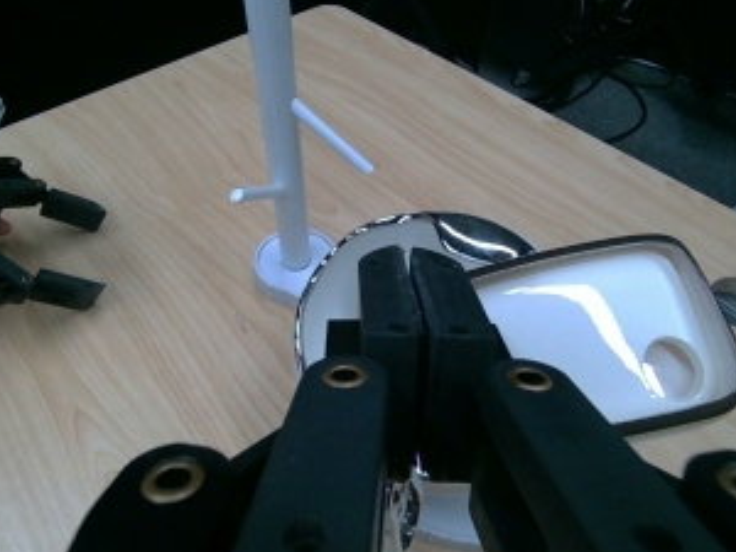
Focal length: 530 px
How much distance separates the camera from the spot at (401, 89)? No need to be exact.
53 centimetres
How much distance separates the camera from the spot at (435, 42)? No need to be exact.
145 centimetres
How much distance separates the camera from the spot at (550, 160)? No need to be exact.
46 centimetres
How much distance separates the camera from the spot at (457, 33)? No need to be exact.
156 centimetres
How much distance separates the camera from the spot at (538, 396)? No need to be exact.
7 centimetres
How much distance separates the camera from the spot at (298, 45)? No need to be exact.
58 centimetres
